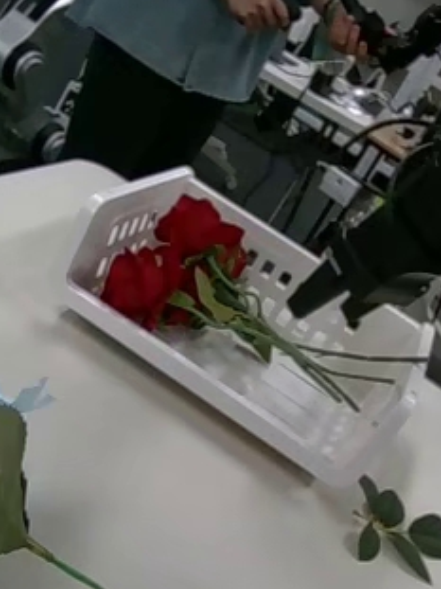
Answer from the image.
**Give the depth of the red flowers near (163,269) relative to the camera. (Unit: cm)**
roughly 76.3 centimetres

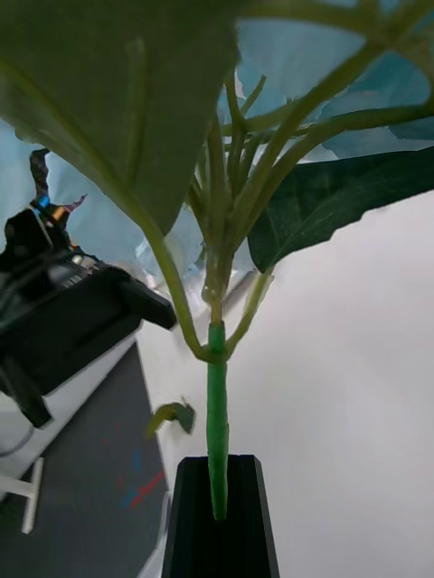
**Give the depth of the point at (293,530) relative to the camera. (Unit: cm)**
roughly 38.3 centimetres

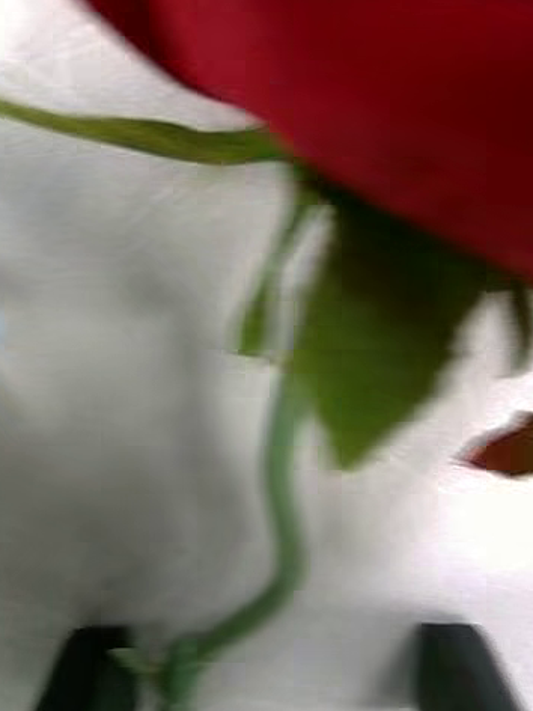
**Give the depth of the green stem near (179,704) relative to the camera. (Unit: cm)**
roughly 10.5 centimetres

